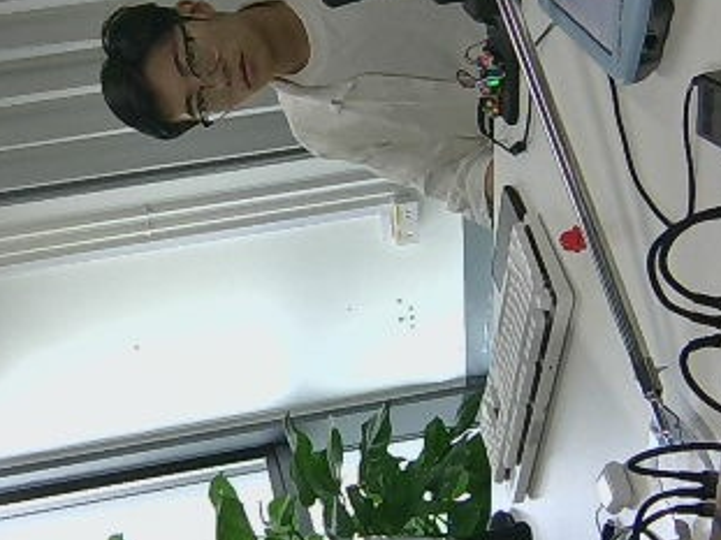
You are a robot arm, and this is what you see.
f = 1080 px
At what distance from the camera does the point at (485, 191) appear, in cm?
~167.8 cm
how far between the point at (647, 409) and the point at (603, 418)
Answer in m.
~0.117 m
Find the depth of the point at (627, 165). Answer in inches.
~38.1 in
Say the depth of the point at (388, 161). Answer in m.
~1.706 m
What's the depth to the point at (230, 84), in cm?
~154.2 cm
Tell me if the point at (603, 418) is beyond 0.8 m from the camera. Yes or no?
Yes
